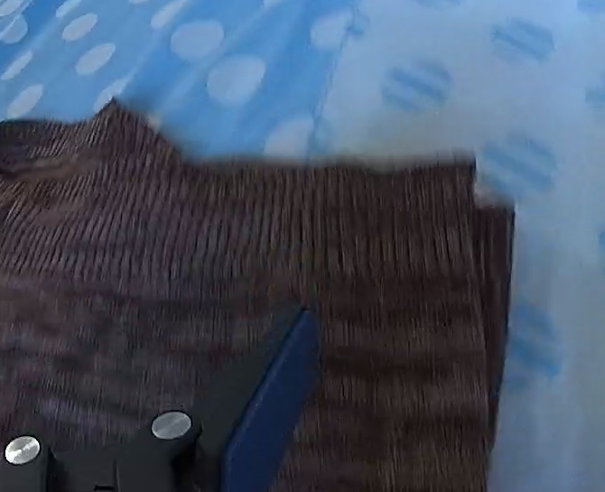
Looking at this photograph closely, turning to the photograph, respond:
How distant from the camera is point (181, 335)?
0.183 metres

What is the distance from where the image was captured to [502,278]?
16.5cm

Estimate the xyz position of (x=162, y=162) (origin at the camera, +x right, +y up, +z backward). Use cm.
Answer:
(-5.9, 3.2, -22.2)

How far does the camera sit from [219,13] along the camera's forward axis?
0.306 metres

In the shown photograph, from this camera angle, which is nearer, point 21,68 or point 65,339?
point 65,339

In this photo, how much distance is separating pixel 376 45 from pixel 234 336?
6.02 inches

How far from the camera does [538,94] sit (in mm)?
208

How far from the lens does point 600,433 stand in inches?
5.34

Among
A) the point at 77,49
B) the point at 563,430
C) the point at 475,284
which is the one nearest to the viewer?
the point at 563,430

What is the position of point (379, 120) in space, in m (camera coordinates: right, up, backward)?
(0.031, 0.051, -0.222)

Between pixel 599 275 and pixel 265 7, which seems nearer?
pixel 599 275

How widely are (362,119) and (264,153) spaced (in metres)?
0.044

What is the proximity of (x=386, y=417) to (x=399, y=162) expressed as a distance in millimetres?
101

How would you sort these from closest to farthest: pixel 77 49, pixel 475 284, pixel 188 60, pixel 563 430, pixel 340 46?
pixel 563 430
pixel 475 284
pixel 340 46
pixel 188 60
pixel 77 49

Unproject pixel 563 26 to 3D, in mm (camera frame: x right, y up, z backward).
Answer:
(121, 105, -228)

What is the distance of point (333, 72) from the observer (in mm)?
246

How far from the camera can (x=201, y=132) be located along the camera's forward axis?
0.815ft

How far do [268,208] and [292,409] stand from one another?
0.104 m

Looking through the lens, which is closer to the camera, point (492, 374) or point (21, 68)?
point (492, 374)

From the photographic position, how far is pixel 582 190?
18.0cm

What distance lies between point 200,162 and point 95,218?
52 millimetres

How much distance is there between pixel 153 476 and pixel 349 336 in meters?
0.099

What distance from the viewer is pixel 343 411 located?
15.4 centimetres
